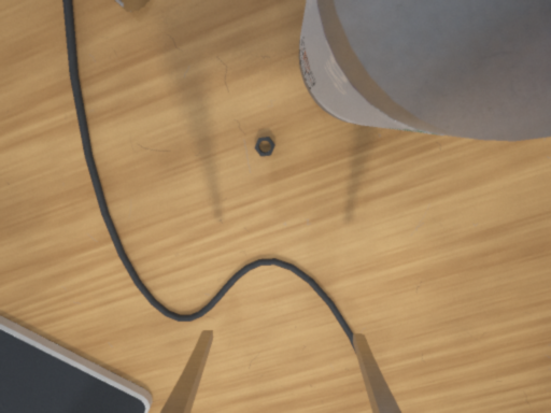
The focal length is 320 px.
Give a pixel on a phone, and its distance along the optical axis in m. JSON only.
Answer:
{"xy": [58, 379], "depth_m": 0.210}

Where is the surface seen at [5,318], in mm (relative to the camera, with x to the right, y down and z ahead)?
(-175, 73, 206)

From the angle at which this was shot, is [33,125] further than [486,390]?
No

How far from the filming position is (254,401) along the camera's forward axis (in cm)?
22.0

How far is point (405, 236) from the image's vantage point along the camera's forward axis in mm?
182

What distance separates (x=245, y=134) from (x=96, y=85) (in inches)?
3.21

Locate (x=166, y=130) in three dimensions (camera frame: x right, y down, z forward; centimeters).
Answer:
(-5.9, -4.1, 17.1)

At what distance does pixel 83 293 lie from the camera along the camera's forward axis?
20.0 centimetres

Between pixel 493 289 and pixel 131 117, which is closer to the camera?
pixel 131 117

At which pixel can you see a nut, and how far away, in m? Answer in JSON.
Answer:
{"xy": [265, 153], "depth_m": 0.167}

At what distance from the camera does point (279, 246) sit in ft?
0.614

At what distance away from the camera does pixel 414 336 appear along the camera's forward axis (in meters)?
0.201

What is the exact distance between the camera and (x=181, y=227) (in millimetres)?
186

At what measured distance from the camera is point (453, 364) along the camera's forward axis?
20.5cm

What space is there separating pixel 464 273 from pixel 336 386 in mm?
111

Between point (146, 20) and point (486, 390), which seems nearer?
point (146, 20)

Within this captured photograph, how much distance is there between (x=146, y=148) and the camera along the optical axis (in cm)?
17.4

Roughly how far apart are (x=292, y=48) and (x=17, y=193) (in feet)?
0.572

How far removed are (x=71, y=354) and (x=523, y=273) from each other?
288 millimetres
